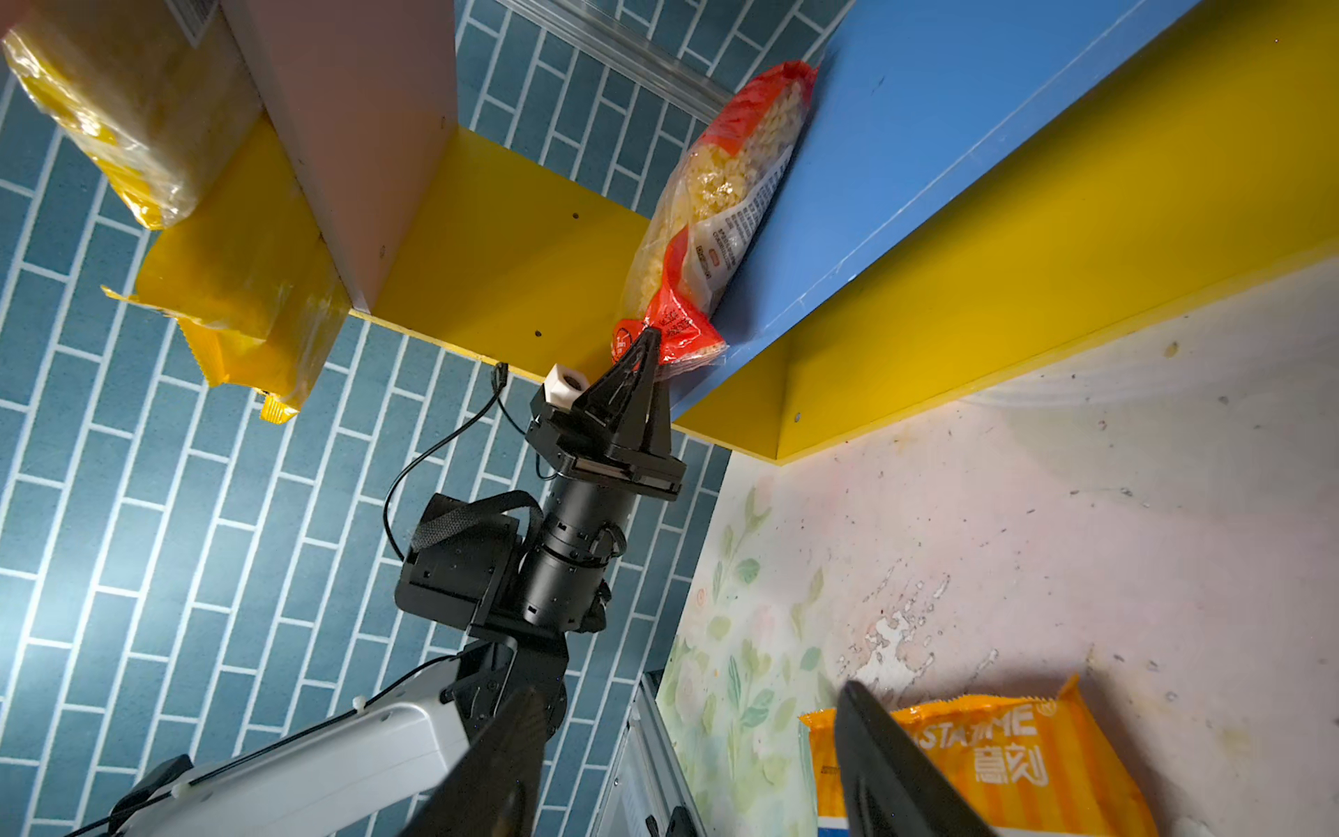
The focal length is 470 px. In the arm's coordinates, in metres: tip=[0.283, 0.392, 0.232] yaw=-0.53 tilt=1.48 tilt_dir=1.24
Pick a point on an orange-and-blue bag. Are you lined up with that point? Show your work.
Orange-and-blue bag: pixel (999, 754)
Going straight down, the gripper lands at: (1267, 833)
Gap right in the picture ≈ -0.055 m
Gap up in the picture ≈ 0.035 m
Picture right, in the arm's axes = (cos(yaw), sin(yaw)) = (cos(-0.53), sin(-0.53)) = (0.863, -0.506)
Picture up, in the arm's axes = (-sin(yaw), cos(yaw)) = (0.506, 0.863)
Move = gap right × picture right + gap up × picture up = -0.055 × (0.863, -0.506) + 0.035 × (0.506, 0.863) = (-0.030, 0.058) m
Goal = tip + move = (0.283, 0.392) + (-0.030, 0.058) = (0.253, 0.450) m
Length of the move = √((-0.030)² + 0.058²) = 0.065 m
Lined up (within 0.02 m)? 0.065 ≥ 0.02, so no
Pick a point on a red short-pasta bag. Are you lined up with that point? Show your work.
Red short-pasta bag: pixel (717, 188)
Going straight down, the gripper lands at: (1267, 833)
Gap right in the picture ≈ 0.031 m (measured in the arm's xy plane; from this camera angle, the point appears left of the landing spot)
Gap up in the picture ≈ 0.294 m
Picture right, in the arm's axes = (cos(yaw), sin(yaw)) = (cos(-0.53), sin(-0.53)) = (0.863, -0.506)
Picture up, in the arm's axes = (-sin(yaw), cos(yaw)) = (0.506, 0.863)
Move = gap right × picture right + gap up × picture up = 0.031 × (0.863, -0.506) + 0.294 × (0.506, 0.863) = (0.176, 0.238) m
Goal = tip + move = (0.283, 0.392) + (0.176, 0.238) = (0.459, 0.630) m
Length of the move = √(0.176² + 0.238²) = 0.296 m
Lined up (within 0.02 m)? 0.296 ≥ 0.02, so no
